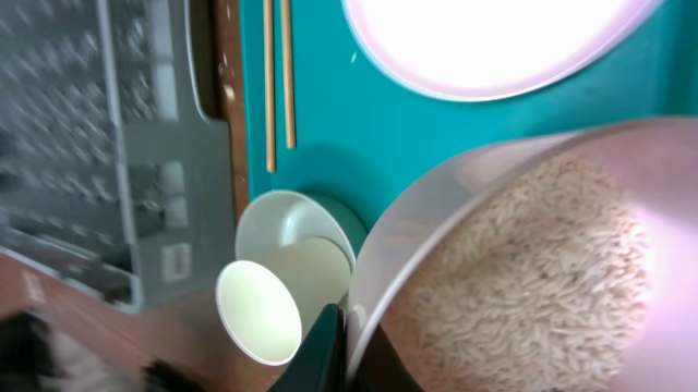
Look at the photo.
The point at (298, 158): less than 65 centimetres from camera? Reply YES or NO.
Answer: YES
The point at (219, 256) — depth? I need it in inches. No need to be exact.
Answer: roughly 14 inches
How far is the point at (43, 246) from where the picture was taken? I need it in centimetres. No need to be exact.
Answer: roughly 47 centimetres
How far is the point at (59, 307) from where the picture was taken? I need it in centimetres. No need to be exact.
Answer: roughly 66 centimetres
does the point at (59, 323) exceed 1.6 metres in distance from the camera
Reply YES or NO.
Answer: NO
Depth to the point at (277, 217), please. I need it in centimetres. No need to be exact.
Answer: roughly 31 centimetres
